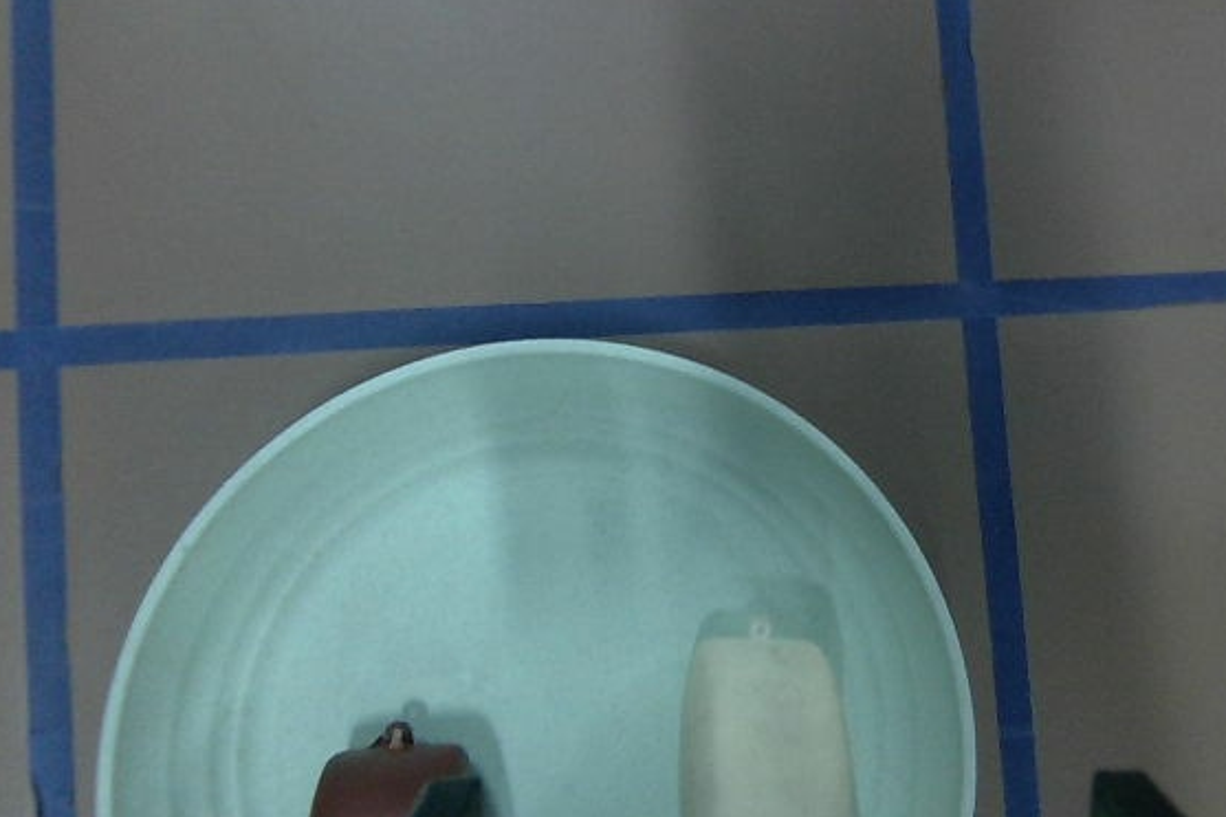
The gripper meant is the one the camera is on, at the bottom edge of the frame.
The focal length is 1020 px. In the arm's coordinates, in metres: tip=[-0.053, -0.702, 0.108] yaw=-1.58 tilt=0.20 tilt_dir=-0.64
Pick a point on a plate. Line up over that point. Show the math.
Plate: at (491, 542)
Spot straight below the gripper: (707, 690)
Error right in the image ≈ -0.053 m
Error up in the image ≈ 0.038 m
Image right, in the arm's axes = (cos(yaw), sin(yaw)) = (cos(-1.58), sin(-1.58)) = (-0.009, -1.000)
Image up, in the arm's axes = (-sin(yaw), cos(yaw)) = (1.000, -0.009)
Move = error right × image right + error up × image up = -0.053 × (-0.009, -1.000) + 0.038 × (1.000, -0.009) = (0.038, 0.053) m
New position = tip + move = (-0.053, -0.702) + (0.038, 0.053) = (-0.015, -0.649) m
Distance to move = √(0.038² + 0.053²) = 0.065 m
Lined up already (within 0.02 m)? 0.065 ≥ 0.02, so no
